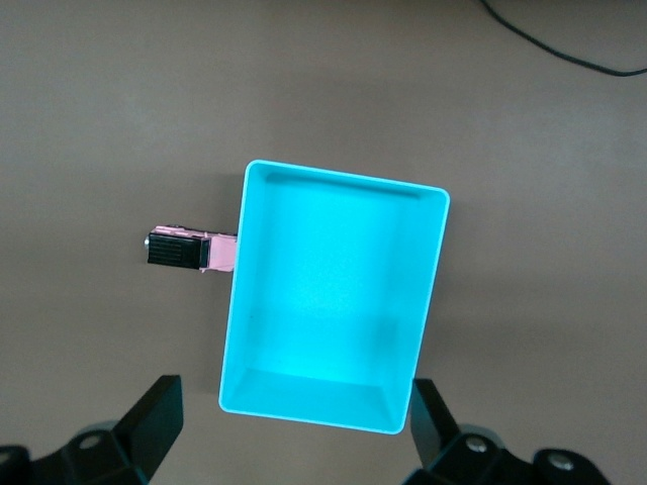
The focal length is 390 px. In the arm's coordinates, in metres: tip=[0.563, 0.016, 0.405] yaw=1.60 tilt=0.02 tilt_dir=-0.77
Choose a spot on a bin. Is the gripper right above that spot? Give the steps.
Bin: pixel (334, 284)
Where the gripper would land: (319, 249)
Gap right in the picture ≈ 0.020 m
Gap up in the picture ≈ -0.053 m
Picture right, in the arm's axes = (cos(yaw), sin(yaw)) = (cos(1.60), sin(1.60)) = (-0.029, 1.000)
Picture up, in the arm's axes = (-sin(yaw), cos(yaw)) = (-1.000, -0.029)
Move = gap right × picture right + gap up × picture up = 0.020 × (-0.029, 1.000) + (-0.053) × (-1.000, -0.029) = (0.052, 0.022) m
New position = tip + move = (0.563, 0.016) + (0.052, 0.022) = (0.615, 0.038) m
Distance to move = √(0.052² + 0.022²) = 0.056 m
Lined up (within 0.02 m)? 0.056 ≥ 0.02, so no
